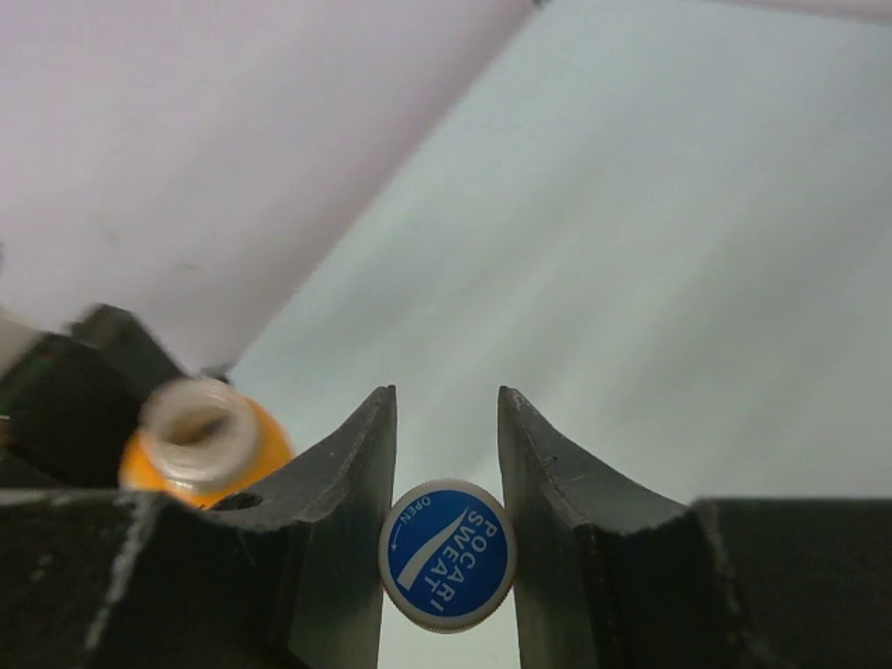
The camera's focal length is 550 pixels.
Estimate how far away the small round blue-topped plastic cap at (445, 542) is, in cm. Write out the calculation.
Real size ≈ 2.7 cm
Endpoints: (433, 483), (463, 630)
Size in pixels = √((463 - 433)² + (630 - 483)²) = 150 px
Depth = focal length × real size / size in pixels = 550 × 2.7 / 150 = 9.9 cm
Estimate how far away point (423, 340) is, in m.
0.58
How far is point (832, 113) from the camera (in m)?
0.44
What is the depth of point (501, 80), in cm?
69.9
